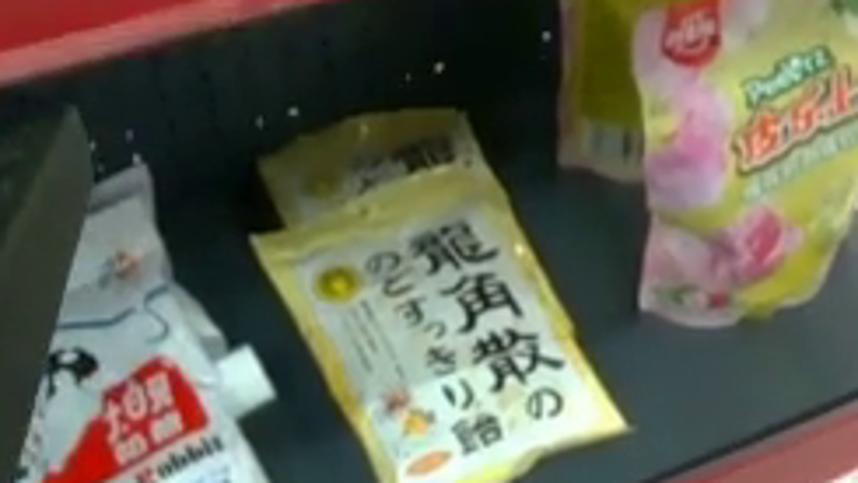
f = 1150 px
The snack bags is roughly 5.2 in across.
